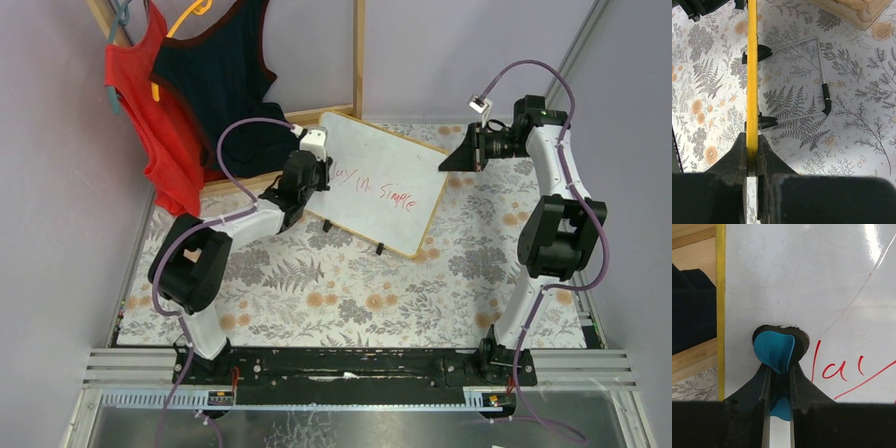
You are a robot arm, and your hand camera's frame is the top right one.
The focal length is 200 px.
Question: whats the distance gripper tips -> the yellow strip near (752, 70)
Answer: 5.4 centimetres

